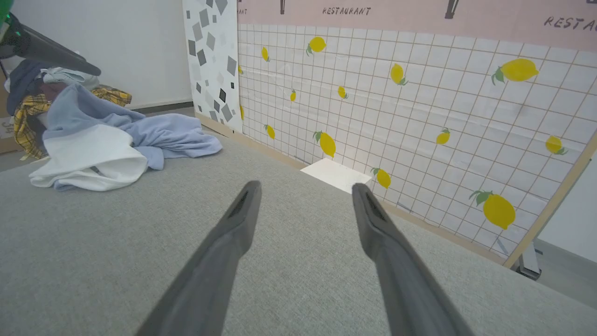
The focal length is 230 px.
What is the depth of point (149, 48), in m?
1.564
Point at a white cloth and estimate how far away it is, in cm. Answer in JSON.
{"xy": [98, 148], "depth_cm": 30.3}
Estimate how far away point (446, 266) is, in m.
0.241
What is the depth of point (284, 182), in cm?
36.3
